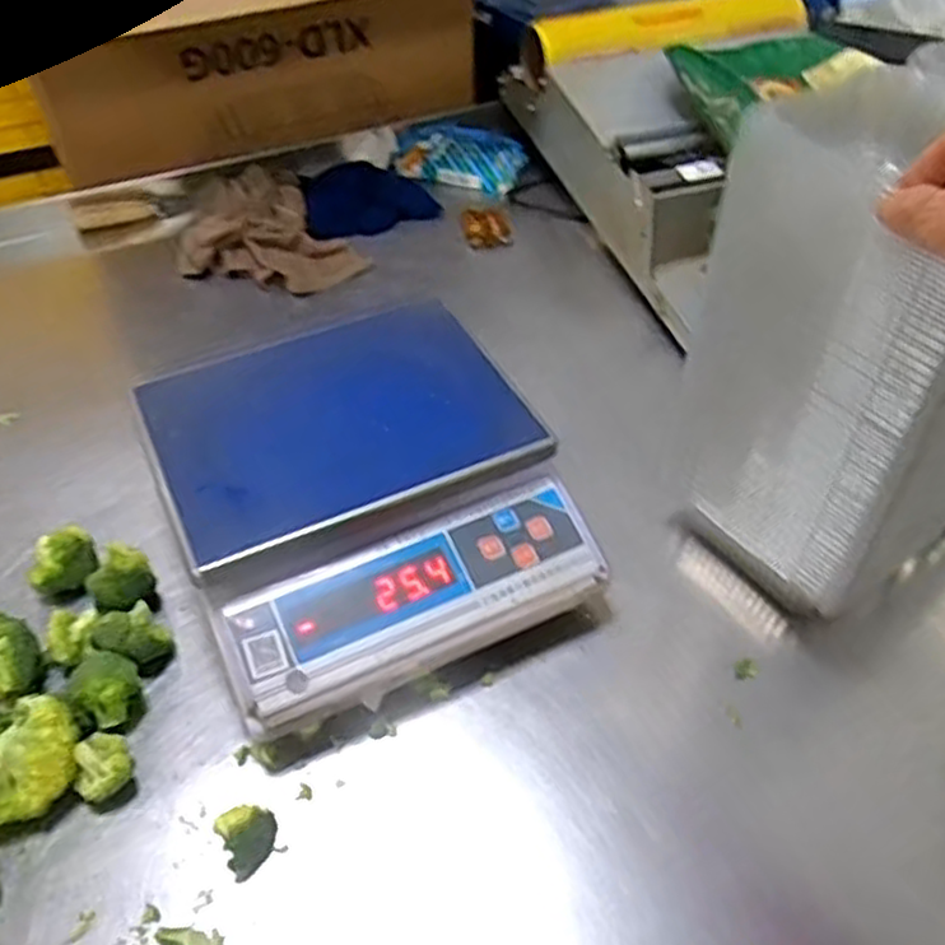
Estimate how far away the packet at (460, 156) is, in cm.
112.6
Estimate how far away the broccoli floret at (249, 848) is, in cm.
54.8
